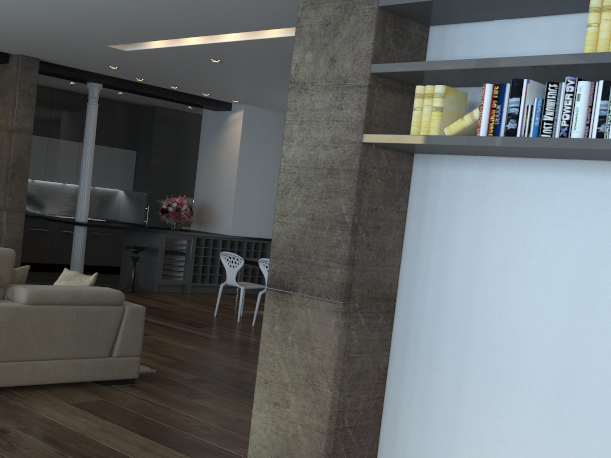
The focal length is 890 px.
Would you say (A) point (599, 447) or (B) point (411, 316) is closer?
(A) point (599, 447)

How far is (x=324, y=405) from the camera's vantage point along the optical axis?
13.5ft

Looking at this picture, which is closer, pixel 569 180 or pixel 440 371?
pixel 569 180

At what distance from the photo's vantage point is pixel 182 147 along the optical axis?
52.4 feet

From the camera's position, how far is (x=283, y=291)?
14.3ft

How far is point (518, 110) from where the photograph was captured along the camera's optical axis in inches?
143

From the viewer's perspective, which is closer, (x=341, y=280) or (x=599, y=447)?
(x=599, y=447)

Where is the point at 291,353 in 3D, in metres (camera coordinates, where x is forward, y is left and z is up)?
(4.29, 0.07, -0.61)

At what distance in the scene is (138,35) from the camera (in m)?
8.96

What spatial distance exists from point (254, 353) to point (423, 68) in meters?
5.13

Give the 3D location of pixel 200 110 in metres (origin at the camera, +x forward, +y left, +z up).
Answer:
(15.52, 1.84, 2.07)

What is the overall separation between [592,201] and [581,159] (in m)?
0.18

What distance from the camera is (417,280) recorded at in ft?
14.2

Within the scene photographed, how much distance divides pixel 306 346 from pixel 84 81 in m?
9.05

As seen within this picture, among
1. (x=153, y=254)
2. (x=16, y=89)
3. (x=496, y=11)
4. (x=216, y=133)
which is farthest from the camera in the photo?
(x=216, y=133)

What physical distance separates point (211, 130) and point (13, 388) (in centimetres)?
897

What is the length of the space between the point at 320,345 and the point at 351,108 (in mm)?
1113

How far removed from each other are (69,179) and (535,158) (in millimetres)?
11955

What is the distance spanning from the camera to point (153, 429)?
5266 millimetres

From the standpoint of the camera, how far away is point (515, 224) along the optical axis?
3.98 m

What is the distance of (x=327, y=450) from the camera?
4.12 metres

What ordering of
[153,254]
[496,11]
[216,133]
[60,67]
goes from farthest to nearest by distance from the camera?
[216,133] > [153,254] > [60,67] > [496,11]

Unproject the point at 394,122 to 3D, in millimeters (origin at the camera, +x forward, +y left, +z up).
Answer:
(4243, -418, 501)
